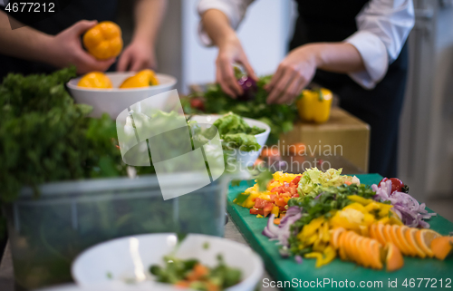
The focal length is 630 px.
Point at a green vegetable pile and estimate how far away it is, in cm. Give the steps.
Position in the image: (249, 108)
Endpoints: (192, 96), (295, 119)
Size in the image = √((295 − 192)² + (119 − 96)²) = 106 px
Actual size ≈ 29.3 cm
Depth = focal length × actual size / size in the image = 630 × 29.3 / 106 = 174.1 cm
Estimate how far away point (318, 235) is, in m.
1.03
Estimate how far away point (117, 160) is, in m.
0.93
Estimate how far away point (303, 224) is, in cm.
104.1
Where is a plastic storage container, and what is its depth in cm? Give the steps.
Position in the image: (101, 219)
Endpoints: (9, 239), (225, 192)
Size in the image = √((225 − 9)² + (239 − 192)²) = 221 px
Actual size ≈ 32.8 cm
Depth = focal length × actual size / size in the image = 630 × 32.8 / 221 = 93.5 cm
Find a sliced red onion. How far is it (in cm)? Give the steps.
Position in the image: (403, 206)
Endpoints: (373, 184), (428, 224)
Size in the image = √((428 − 373)² + (224 − 184)²) = 68 px
Actual size ≈ 12.1 cm
Depth = focal length × actual size / size in the image = 630 × 12.1 / 68 = 112.1 cm
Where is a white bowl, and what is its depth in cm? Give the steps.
Position in the image: (117, 94)
Endpoints: (75, 99), (174, 85)
Size in the image = √((174 − 75)² + (99 − 85)²) = 100 px
Actual size ≈ 22.8 cm
Depth = focal length × actual size / size in the image = 630 × 22.8 / 100 = 143.6 cm
